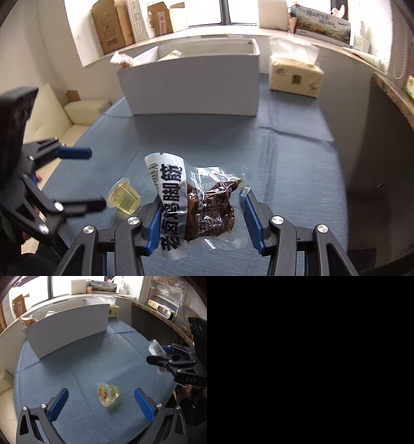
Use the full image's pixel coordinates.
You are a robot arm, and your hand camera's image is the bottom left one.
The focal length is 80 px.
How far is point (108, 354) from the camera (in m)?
0.234
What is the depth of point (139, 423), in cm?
12.8
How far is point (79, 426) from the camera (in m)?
0.120
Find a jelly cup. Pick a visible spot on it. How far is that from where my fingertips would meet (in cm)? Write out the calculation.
Where the fingertips would meet: pixel (101, 386), depth ~ 13.1 cm
Jelly cup: pixel (108, 394), depth ~ 13.3 cm
Forward = object depth - fingertip depth = 13.3 - 13.1 = 0.2 cm
Right of the fingertips ~ 1.2 cm
Down from the fingertips ~ 1.7 cm
Total distance = sqrt(forward**2 + right**2 + down**2) = sqrt(0.2**2 + 1.2**2 + 1.7**2) = 2.1 cm
